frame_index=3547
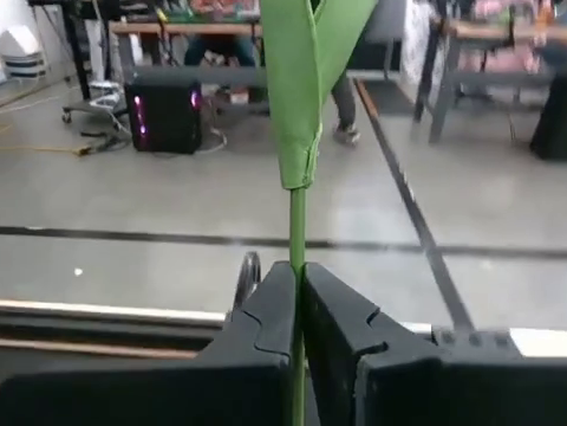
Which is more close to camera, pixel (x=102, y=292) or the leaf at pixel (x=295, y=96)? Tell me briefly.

the leaf at pixel (x=295, y=96)

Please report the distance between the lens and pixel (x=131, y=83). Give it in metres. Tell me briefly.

It's roughly 2.550 metres from the lens.

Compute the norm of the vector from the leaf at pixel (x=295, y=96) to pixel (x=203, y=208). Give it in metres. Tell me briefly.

roughly 2.108 metres

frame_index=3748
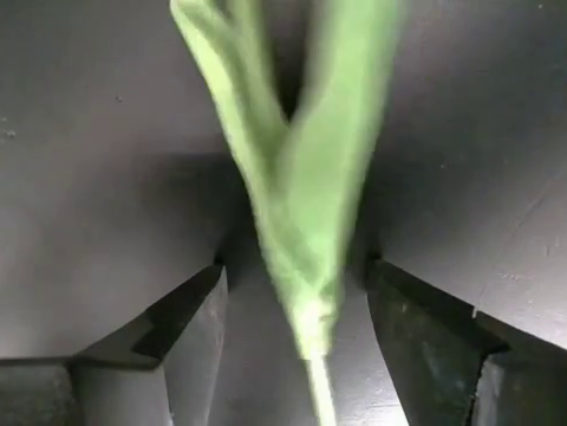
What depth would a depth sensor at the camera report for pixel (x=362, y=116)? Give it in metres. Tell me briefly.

I'd estimate 0.089 metres.

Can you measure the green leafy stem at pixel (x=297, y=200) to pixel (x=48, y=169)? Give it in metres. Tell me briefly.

About 0.064 metres.

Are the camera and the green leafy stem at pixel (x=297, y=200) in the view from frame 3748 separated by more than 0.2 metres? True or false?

False

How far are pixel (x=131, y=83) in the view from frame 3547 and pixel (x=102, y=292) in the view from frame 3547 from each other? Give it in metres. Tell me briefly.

Straight line: 1.590 metres.

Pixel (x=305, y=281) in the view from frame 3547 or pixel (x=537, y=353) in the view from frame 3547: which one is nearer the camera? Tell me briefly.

pixel (x=305, y=281) in the view from frame 3547

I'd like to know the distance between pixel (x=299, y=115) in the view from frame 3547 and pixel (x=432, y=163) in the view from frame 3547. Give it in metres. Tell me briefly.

They're about 2.853 metres apart.

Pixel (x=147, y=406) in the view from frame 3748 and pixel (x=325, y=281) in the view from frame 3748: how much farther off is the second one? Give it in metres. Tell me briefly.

0.053 metres.

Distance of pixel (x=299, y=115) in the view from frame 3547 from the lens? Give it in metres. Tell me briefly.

Looks like 0.100 metres.

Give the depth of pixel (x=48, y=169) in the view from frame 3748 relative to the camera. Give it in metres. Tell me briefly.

Depth: 0.095 metres.

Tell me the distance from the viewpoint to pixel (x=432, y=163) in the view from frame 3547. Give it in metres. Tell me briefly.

That's 2.739 metres.

